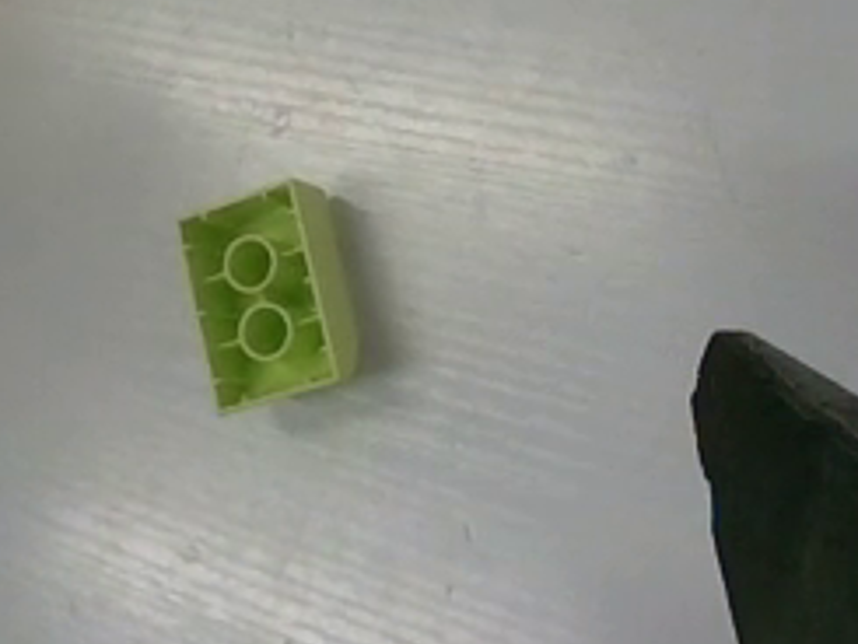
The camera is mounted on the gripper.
Question: Wider than 20 millimeters? I mean the small yellow-green studded plastic brick at (264,264). True or false?
Answer: true

Question: What's the distance from my viewpoint to the small yellow-green studded plastic brick at (264,264) in millimeters? A rough figure will do. Just the number.
Answer: 320

